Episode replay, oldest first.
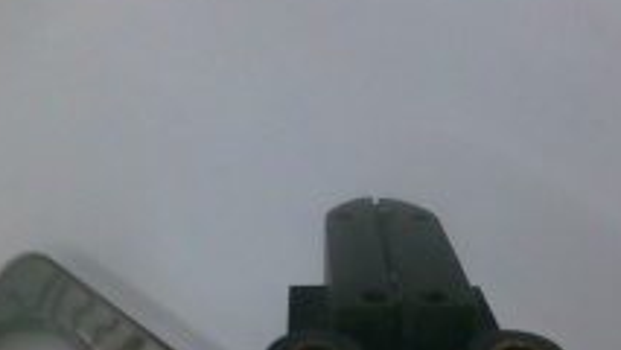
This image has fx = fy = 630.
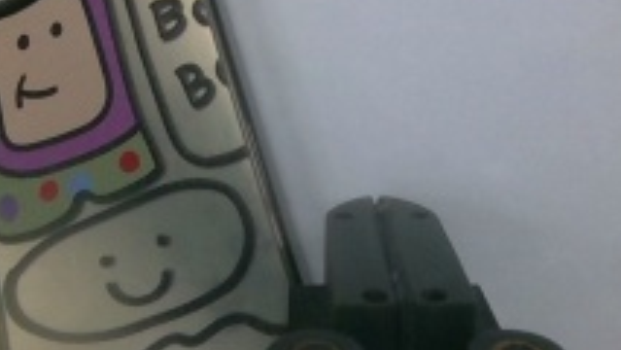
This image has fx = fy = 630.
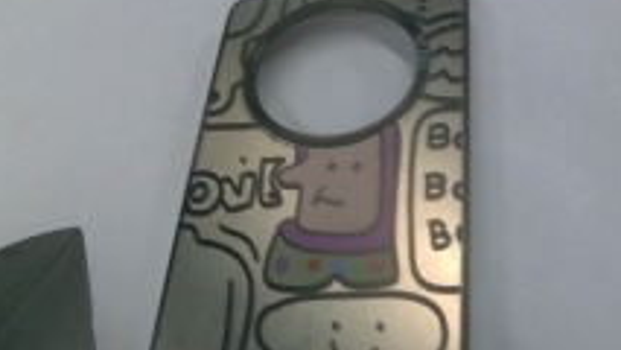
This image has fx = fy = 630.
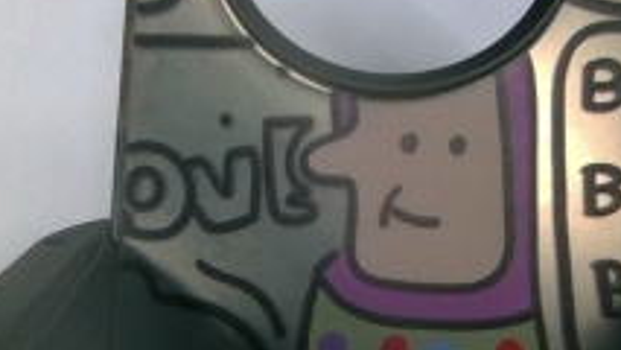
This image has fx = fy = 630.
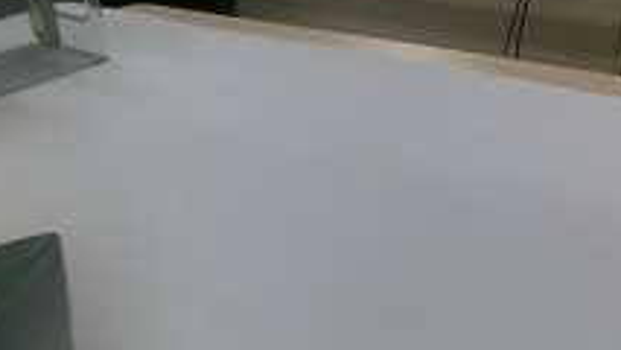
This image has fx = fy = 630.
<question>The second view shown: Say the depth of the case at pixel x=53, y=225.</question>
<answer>Approximately 10.7 cm.</answer>
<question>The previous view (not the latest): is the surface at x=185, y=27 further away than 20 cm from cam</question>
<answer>Nope.</answer>
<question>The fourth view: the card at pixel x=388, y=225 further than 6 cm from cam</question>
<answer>Yep.</answer>
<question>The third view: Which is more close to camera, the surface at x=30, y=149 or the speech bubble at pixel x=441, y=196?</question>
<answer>Looks like the speech bubble at pixel x=441, y=196.</answer>
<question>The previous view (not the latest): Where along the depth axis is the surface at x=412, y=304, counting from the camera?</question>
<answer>The camera is 7.9 cm from the surface at x=412, y=304.</answer>
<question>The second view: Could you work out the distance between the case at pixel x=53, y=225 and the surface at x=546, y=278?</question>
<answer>roughly 8.4 cm</answer>
